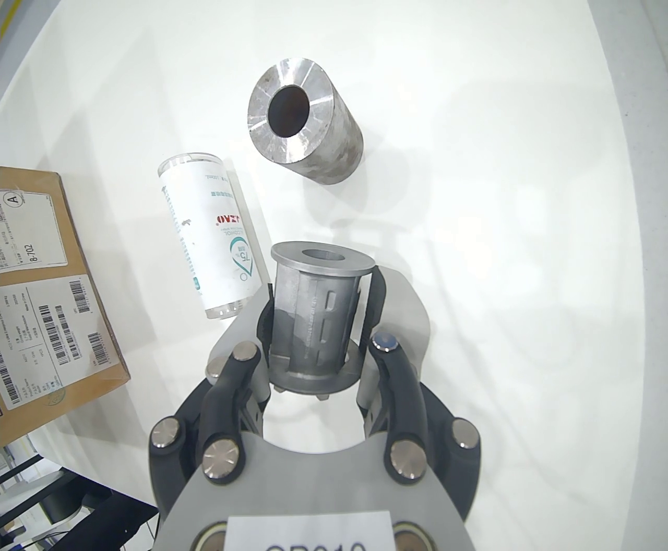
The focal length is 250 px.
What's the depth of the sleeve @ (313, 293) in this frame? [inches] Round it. 4 inches
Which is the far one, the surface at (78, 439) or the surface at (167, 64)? The surface at (78, 439)
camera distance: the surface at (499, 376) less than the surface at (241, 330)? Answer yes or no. No
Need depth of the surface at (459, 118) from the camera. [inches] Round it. 5 inches
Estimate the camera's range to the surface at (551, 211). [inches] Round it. 4 inches
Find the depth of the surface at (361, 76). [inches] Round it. 5 inches
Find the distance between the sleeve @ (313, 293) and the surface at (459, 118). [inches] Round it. 4 inches
